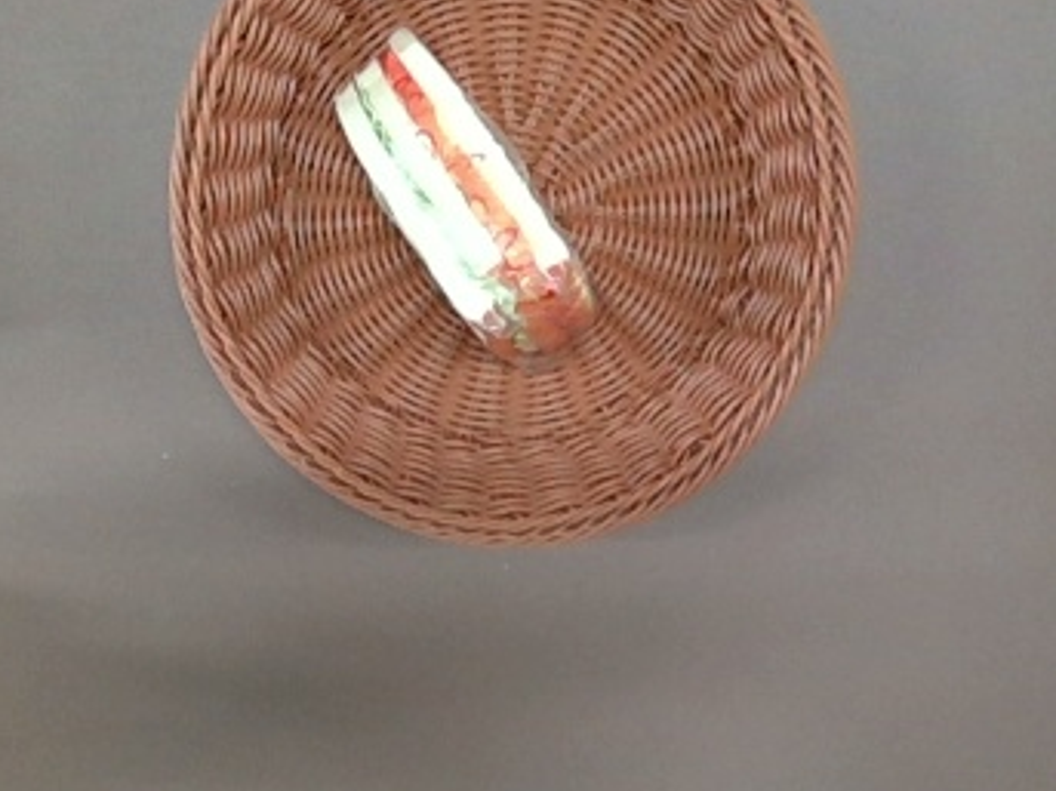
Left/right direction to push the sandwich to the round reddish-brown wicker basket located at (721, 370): right.
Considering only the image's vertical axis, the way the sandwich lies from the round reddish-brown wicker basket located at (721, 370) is up.
